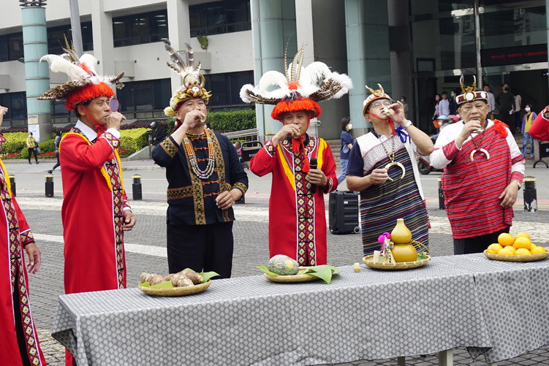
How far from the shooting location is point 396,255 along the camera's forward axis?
16.0 feet

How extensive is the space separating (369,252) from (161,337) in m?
2.72

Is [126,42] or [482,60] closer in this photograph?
[482,60]

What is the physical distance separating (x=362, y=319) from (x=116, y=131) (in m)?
2.05

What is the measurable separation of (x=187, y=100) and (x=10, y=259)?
66.3 inches

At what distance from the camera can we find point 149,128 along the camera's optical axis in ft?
126

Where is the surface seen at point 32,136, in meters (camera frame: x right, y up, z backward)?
(-11.46, 2.18, -40.39)

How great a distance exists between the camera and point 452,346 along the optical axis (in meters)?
4.62

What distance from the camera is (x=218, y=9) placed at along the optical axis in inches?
1538

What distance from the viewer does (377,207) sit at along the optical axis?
6.35m

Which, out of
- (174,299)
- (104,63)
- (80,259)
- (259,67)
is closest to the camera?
(174,299)

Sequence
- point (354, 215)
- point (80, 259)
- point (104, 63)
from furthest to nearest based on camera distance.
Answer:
point (104, 63), point (354, 215), point (80, 259)

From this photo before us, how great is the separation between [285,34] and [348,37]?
313 cm

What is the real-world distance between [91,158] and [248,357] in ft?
5.76

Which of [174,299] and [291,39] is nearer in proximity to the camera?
[174,299]

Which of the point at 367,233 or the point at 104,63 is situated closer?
the point at 367,233

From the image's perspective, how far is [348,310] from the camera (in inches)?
176

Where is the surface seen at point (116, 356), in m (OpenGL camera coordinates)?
(-0.76, -0.83, -4.13)

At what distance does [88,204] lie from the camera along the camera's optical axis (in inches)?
224

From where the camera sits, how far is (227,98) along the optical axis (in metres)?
39.2

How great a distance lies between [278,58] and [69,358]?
78.5ft

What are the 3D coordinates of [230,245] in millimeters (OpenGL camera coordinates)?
(-319, -456, -6249)

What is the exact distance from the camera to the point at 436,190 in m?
18.3
